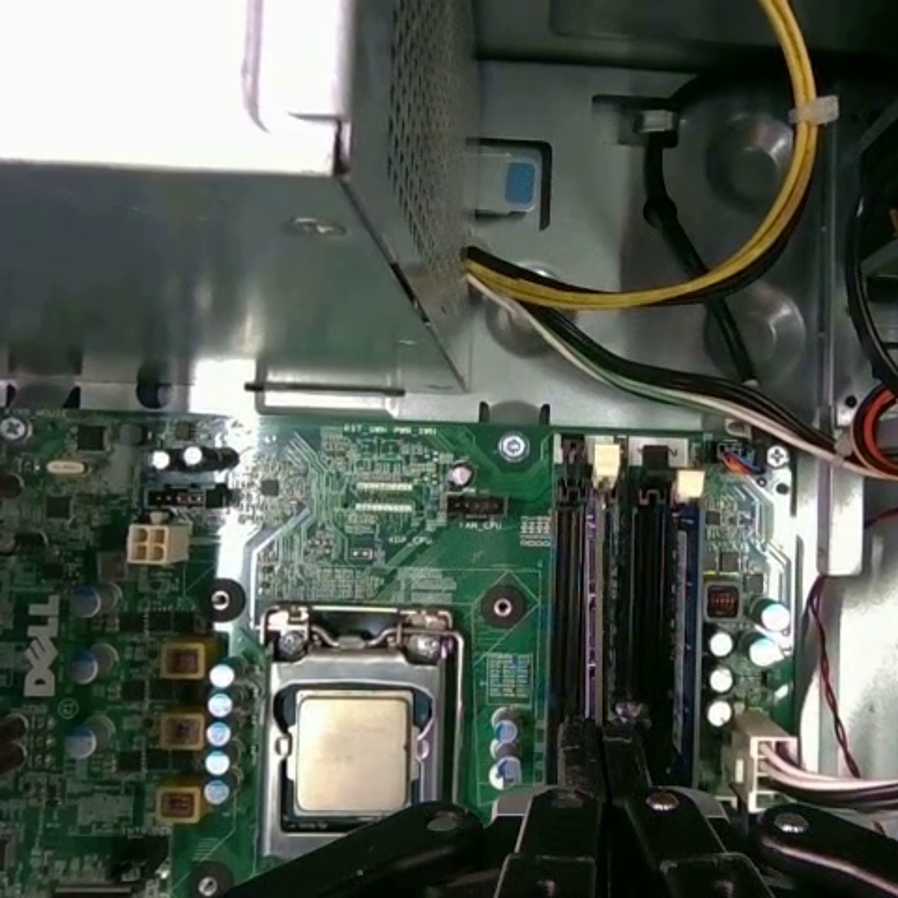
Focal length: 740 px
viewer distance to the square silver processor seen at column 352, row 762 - 19.2 centimetres
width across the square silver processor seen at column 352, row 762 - 3.1 centimetres
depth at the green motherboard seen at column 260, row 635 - 19.3 centimetres
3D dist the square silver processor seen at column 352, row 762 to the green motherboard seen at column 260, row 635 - 4.1 centimetres
